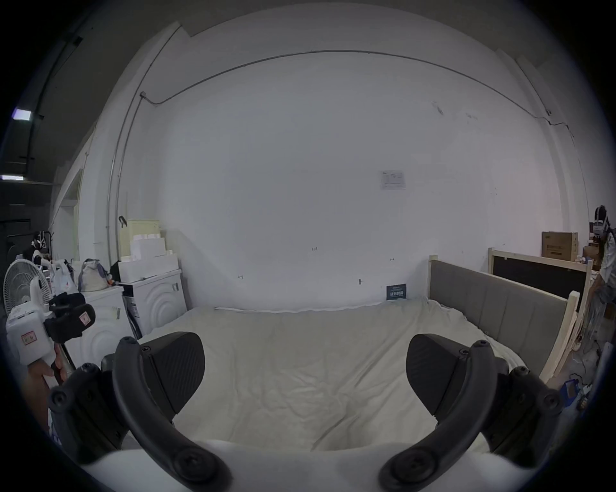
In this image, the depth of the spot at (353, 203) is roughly 1.34 m.
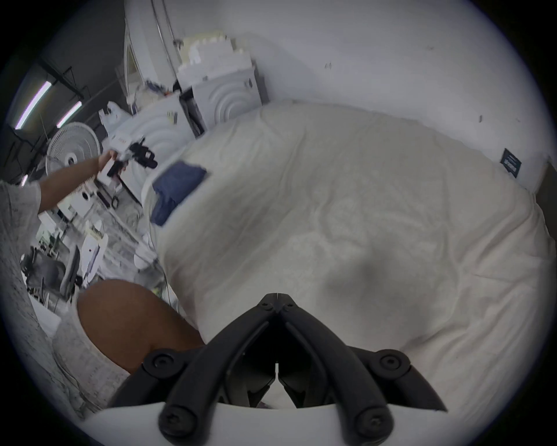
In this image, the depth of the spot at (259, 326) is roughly 0.06 m.
